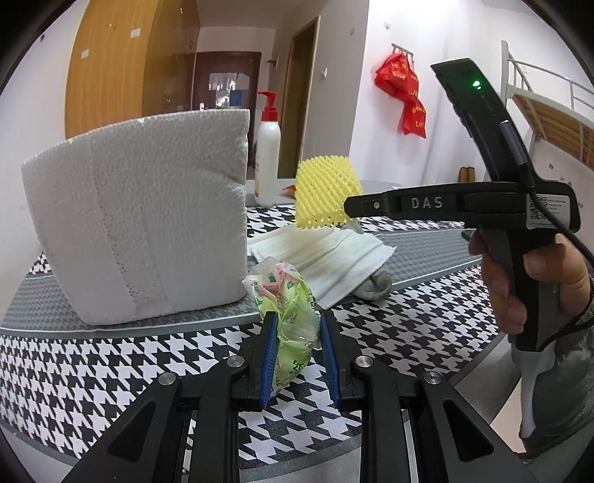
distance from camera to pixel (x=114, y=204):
10.8 cm
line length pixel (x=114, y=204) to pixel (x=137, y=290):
7.3 cm
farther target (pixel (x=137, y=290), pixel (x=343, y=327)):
pixel (x=343, y=327)
